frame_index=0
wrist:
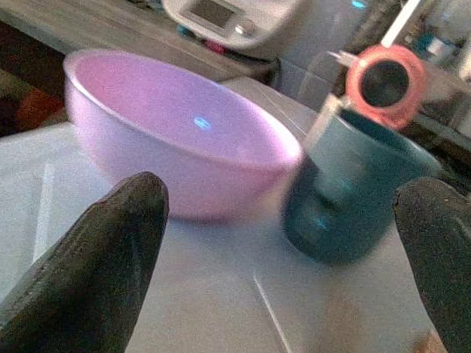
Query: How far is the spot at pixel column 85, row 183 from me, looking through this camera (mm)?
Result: around 201 millimeters
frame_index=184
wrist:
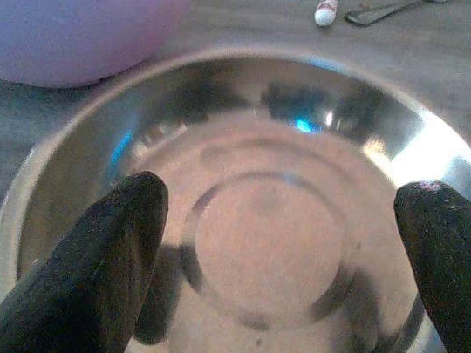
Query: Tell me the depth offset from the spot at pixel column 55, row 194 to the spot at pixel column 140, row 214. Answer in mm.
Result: around -30 millimeters
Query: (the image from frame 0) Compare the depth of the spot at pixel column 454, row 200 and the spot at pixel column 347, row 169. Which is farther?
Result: the spot at pixel column 347, row 169
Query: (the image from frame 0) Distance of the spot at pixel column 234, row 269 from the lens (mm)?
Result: around 189 millimeters
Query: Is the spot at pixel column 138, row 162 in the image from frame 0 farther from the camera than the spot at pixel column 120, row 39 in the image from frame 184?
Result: yes
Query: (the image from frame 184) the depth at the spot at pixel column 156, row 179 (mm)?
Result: around 103 millimeters
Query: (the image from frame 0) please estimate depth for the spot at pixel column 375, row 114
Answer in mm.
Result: around 615 millimeters
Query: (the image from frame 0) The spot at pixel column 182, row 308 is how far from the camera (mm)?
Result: around 155 millimeters
